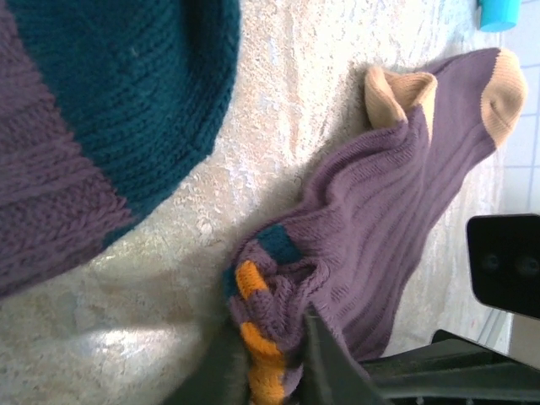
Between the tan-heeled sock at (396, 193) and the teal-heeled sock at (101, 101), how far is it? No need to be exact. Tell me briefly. ~124 mm
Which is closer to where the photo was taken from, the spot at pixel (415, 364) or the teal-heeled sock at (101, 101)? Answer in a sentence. That's the teal-heeled sock at (101, 101).
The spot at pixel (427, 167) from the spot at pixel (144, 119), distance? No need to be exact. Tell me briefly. Just about 171 mm.
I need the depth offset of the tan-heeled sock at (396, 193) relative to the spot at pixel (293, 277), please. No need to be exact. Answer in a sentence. The gap is 49 mm.
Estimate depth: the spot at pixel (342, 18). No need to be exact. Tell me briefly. Maybe 127 mm.
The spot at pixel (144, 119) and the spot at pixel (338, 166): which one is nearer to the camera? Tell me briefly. The spot at pixel (144, 119), by the look of it.
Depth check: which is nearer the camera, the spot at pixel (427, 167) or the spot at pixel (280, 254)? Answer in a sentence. The spot at pixel (280, 254) is nearer.
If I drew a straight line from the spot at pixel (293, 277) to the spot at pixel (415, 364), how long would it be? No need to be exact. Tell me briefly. About 70 mm apart.
